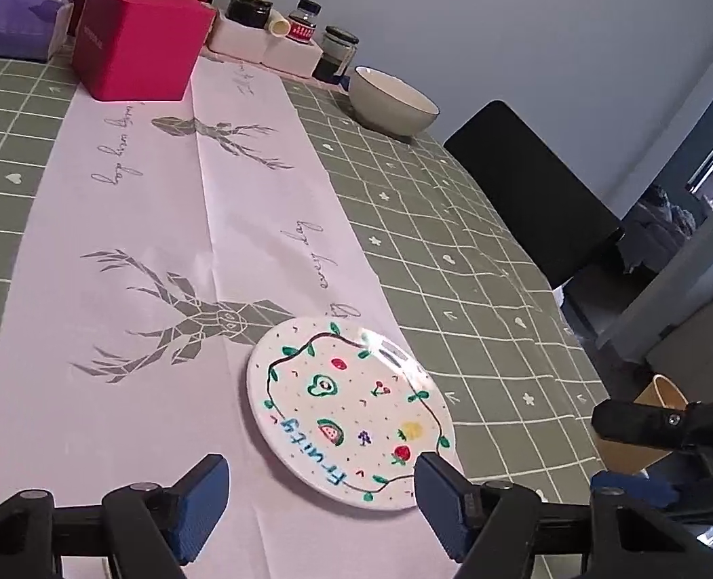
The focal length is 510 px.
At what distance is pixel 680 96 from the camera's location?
118.8 centimetres

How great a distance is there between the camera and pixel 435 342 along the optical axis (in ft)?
1.41

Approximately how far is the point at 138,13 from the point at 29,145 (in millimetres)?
181

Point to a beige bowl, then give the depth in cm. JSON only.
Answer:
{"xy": [392, 101], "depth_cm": 71.3}

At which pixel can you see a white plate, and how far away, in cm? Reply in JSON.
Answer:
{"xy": [346, 409], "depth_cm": 31.7}

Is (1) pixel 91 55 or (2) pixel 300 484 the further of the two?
(1) pixel 91 55

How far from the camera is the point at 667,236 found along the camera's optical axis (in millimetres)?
3184

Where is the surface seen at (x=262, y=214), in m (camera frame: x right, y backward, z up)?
(-0.084, -0.447, 0.068)

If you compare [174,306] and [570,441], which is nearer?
[174,306]

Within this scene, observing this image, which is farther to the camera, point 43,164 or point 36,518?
point 43,164

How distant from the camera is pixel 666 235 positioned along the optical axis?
10.464 feet

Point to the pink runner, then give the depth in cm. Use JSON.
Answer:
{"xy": [182, 270], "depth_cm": 34.7}

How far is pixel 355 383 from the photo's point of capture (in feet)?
1.11

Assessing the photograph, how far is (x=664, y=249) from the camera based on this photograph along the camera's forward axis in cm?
313.7

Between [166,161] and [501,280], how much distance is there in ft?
1.27

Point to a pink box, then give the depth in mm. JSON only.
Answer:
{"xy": [138, 40], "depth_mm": 455}

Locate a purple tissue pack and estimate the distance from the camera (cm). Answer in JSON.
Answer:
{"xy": [3, 16], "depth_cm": 42.6}

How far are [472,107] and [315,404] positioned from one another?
0.96 m

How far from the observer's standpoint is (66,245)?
30.8cm

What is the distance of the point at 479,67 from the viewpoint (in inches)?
40.05

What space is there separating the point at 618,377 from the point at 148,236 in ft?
8.14

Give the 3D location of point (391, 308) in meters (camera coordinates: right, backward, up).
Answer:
(0.030, -0.434, -0.016)
